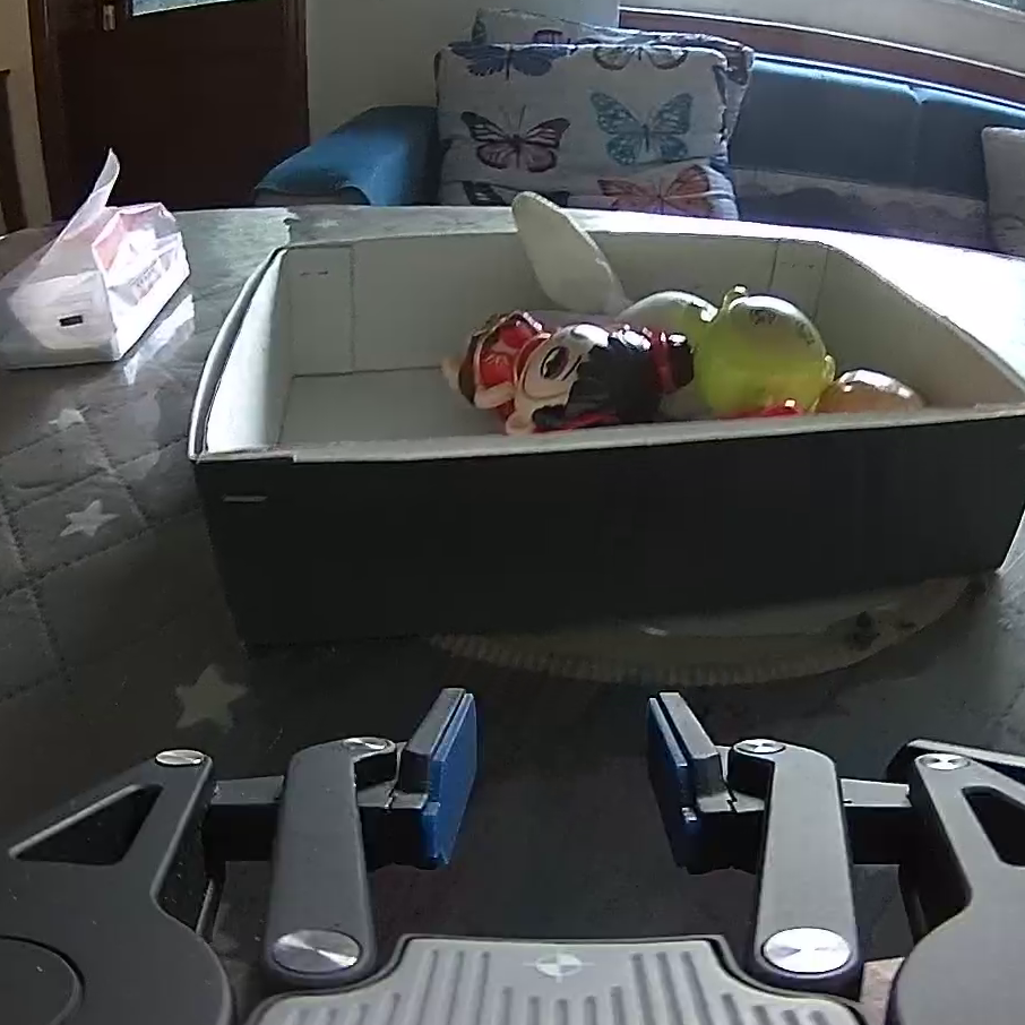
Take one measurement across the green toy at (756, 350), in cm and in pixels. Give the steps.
Actual size ≈ 4.7 cm
Endpoints: (695, 355), (823, 345)
Size in the image = √((823 - 695)² + (355 - 345)²) = 128 px
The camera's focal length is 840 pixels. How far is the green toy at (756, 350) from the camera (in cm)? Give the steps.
Depth = focal length × actual size / size in the image = 840 × 4.7 / 128 = 30.8 cm
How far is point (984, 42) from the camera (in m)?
2.149
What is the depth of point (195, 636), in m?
0.253
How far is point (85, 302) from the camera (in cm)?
39.0
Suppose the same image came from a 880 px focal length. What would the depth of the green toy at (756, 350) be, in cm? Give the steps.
Depth = focal length × actual size / size in the image = 880 × 4.7 / 128 = 32.3 cm
